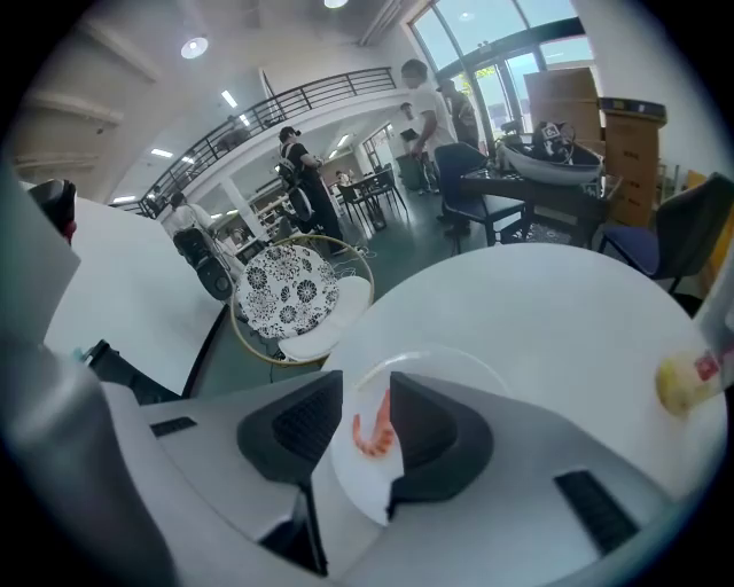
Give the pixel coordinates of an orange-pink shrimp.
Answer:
(383, 438)

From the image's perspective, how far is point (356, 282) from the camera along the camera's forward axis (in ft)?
2.294

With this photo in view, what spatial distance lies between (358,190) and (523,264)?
2.920 meters

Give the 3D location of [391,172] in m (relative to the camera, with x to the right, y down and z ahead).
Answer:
(0.368, -1.861, 2.451)

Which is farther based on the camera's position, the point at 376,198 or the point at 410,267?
the point at 376,198

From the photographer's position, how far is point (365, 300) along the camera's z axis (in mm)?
610

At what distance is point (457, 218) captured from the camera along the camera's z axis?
105.7 centimetres

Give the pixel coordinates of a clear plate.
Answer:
(459,366)

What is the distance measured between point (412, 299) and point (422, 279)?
40 mm

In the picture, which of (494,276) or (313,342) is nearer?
(494,276)

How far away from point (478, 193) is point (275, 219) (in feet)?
14.401

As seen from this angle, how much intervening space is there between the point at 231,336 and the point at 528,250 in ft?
9.377

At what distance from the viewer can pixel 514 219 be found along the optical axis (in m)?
0.801

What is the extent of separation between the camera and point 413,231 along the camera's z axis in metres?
2.034

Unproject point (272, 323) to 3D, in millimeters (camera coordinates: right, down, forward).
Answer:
(-366, 134, 602)

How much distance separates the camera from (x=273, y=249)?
68.2 centimetres

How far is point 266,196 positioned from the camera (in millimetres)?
3652

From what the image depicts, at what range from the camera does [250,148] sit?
2.802 metres

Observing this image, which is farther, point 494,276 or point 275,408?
point 494,276
